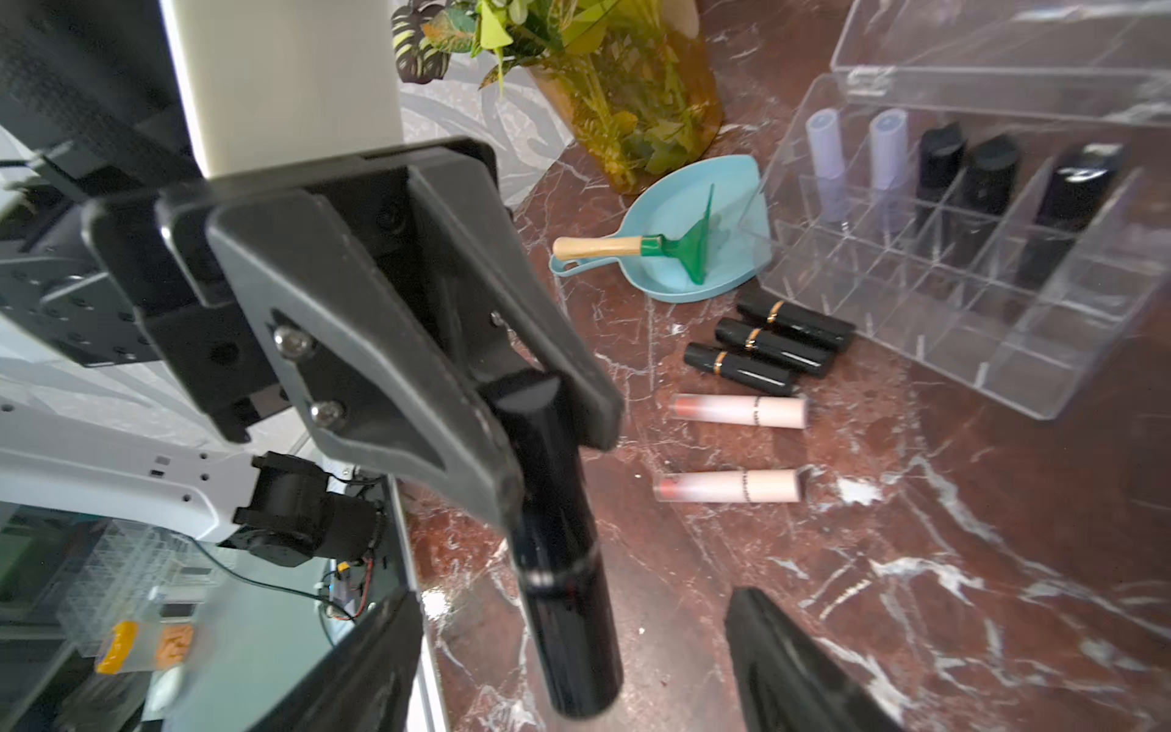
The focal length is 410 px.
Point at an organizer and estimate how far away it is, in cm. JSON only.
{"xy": [1051, 74], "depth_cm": 18.2}
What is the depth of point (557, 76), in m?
0.404
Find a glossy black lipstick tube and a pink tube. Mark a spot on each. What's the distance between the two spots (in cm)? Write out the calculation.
Glossy black lipstick tube: at (794, 354), depth: about 27.5 cm
Pink tube: at (729, 410), depth: about 28.7 cm
Gap in the image plane: about 5.3 cm
Depth gap = 28.7 - 27.5 = 1.2 cm
Total distance = sqrt(gap in the image plane^2 + depth gap^2) = sqrt(5.3^2 + 1.2^2) = 5.4 cm
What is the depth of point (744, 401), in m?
0.282
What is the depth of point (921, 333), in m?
0.252
